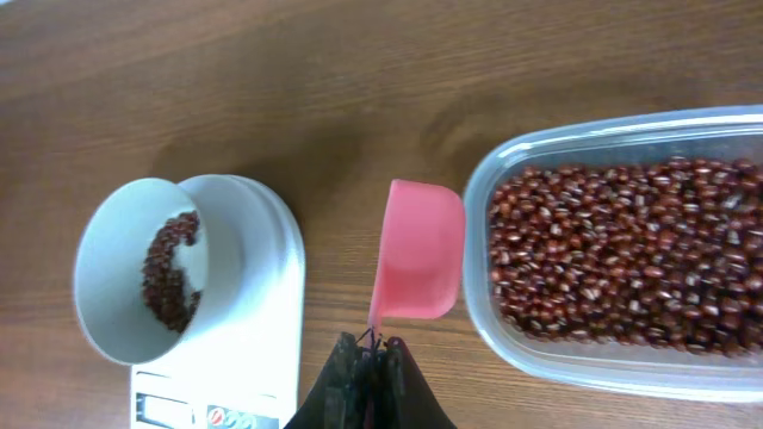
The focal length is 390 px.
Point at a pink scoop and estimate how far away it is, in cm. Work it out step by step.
Location: (417, 284)
Opposite edges: (411, 317), (432, 184)
Span in pixels = √((432 - 411)² + (317 - 184)²) = 135 px
Physical span ≈ 4.0 cm
Depth = focal length · physical span / span in pixels = 390 · 4.0 / 135 = 11.6 cm
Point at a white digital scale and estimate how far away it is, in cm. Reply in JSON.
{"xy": [221, 383], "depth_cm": 28.8}
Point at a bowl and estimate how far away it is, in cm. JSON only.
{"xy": [128, 335], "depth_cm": 26.6}
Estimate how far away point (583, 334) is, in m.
0.191
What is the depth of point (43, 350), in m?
0.396
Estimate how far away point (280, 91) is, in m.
0.339
